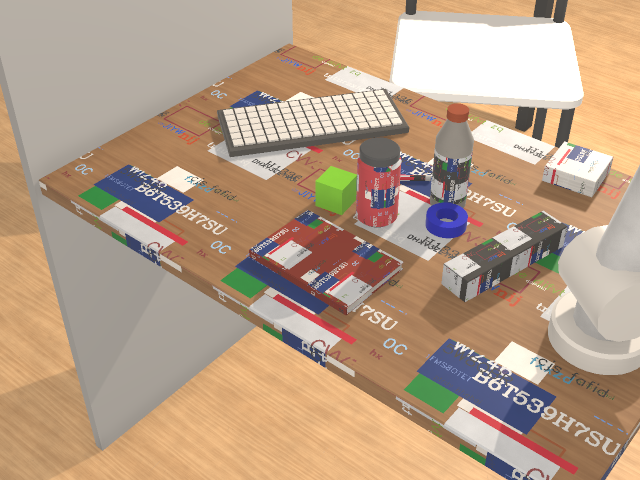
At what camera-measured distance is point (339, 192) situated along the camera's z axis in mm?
1256

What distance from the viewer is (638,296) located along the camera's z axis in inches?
38.12

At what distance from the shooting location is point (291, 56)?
1.660 m

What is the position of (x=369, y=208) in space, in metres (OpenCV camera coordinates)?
(0.070, -0.044, 1.231)

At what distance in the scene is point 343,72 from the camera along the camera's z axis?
1611 millimetres

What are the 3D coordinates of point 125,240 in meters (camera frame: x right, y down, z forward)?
(-0.282, 0.001, 1.263)

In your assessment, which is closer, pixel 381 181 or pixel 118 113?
pixel 381 181

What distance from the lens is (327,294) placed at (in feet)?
3.707

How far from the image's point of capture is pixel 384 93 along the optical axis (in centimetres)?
151.8

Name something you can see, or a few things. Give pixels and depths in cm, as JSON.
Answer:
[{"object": "bottle", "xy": [452, 158], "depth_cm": 122.3}, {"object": "box", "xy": [577, 169], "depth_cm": 131.9}]

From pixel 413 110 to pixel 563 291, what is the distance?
486mm

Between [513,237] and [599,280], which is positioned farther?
[513,237]

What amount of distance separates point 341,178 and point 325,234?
0.323 feet

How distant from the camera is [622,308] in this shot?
3.198 ft

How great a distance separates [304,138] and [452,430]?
602 mm

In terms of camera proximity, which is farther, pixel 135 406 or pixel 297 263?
pixel 135 406

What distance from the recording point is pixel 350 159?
139.2 cm

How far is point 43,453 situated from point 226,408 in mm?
379
